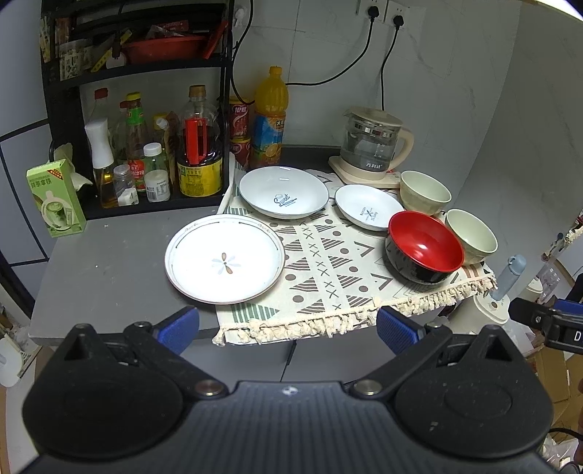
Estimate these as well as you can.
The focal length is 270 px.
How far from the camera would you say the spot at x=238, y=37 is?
around 0.474 meters

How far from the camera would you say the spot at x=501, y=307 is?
around 0.771 meters

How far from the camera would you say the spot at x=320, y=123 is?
around 0.730 meters

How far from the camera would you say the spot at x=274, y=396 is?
around 0.056 meters

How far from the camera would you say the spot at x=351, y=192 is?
around 0.638 meters

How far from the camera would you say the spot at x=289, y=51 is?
around 0.554 meters

